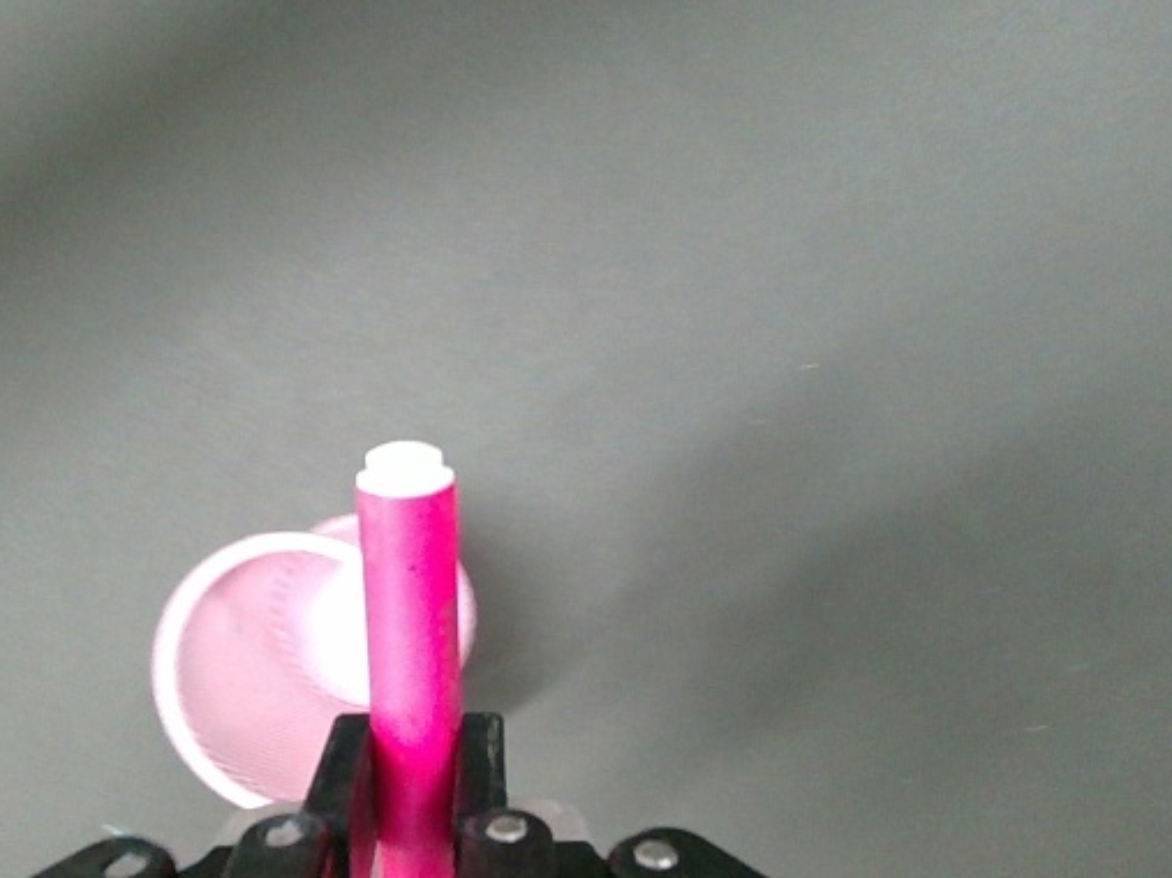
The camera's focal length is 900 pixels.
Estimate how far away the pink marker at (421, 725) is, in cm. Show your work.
True size ≈ 1.5 cm
Edge pixels: (372, 729), (462, 723)
Apparent size = √((462 - 372)² + (729 - 723)²) = 90 px
Distance = focal length × true size / apparent size = 900 × 1.5 / 90 = 15.0 cm
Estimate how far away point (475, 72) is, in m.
0.344
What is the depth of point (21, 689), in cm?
38.0
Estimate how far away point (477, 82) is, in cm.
34.4
